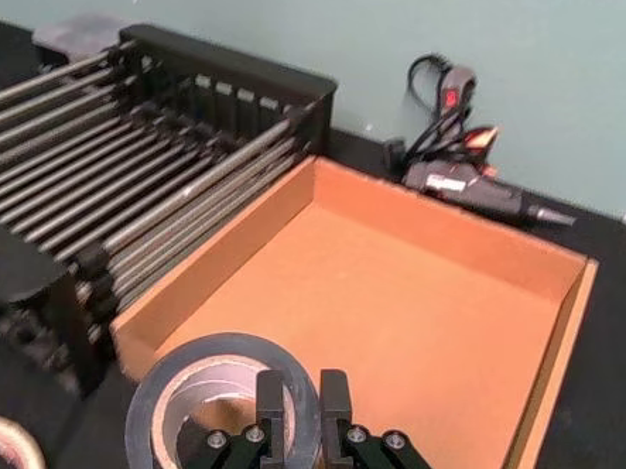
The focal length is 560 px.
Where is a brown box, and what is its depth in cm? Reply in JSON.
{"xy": [445, 311], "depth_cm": 35.1}
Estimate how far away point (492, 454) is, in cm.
27.6
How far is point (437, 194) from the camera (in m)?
0.428
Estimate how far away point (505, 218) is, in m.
0.416
